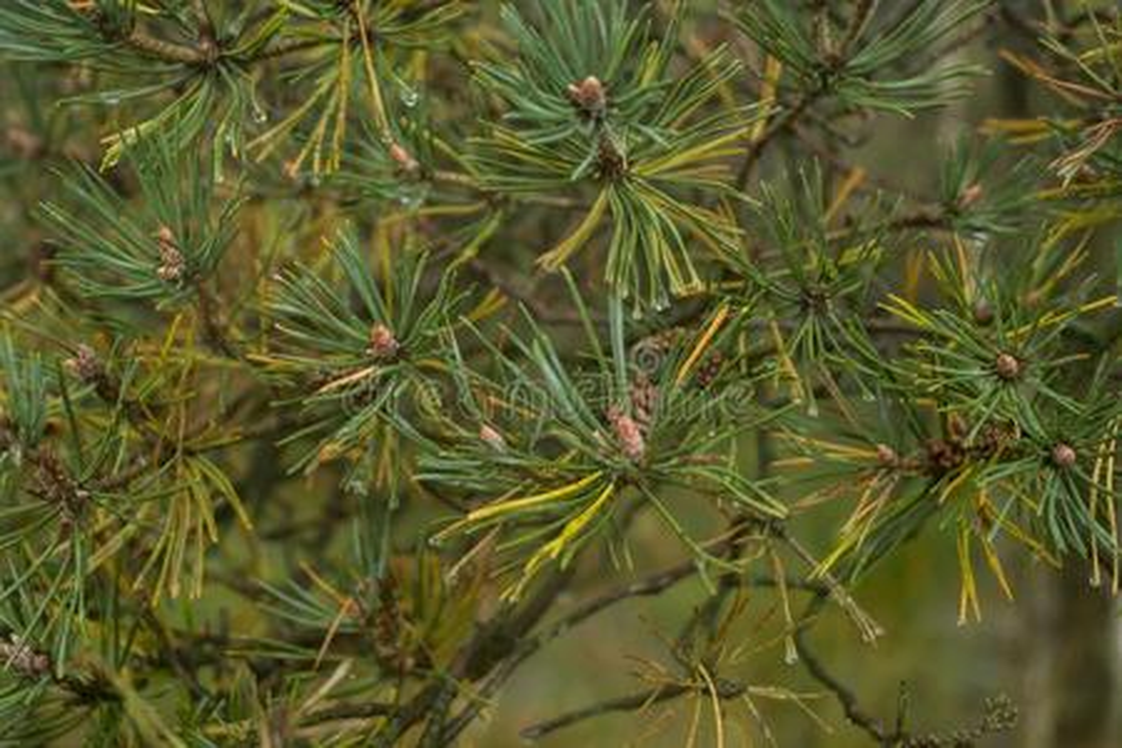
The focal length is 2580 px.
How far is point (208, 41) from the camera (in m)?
0.92
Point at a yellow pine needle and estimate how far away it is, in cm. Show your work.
Location: (532, 499)
Edges: (465, 519), (602, 474)
Apparent size = sqrt((602 - 465)**2 + (519 - 474)**2) = 144 px
Actual size ~ 4.8 cm
Distance = focal length * actual size / apparent size = 2580 * 4.8 / 144 = 86.0 cm
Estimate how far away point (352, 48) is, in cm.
93.5
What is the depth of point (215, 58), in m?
0.92
